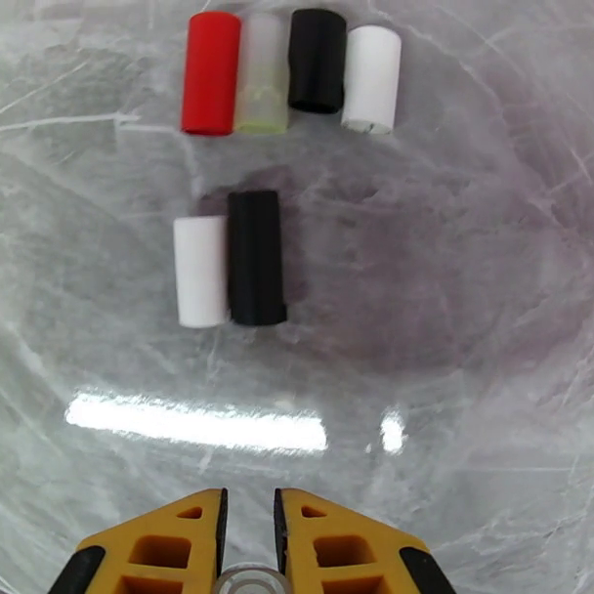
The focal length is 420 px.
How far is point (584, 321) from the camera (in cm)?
11.2
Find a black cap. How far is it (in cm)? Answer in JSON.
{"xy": [256, 293], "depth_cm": 11.6}
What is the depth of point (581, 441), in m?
0.120
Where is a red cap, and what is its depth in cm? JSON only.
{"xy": [215, 31], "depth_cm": 10.0}
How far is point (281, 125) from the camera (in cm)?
10.9
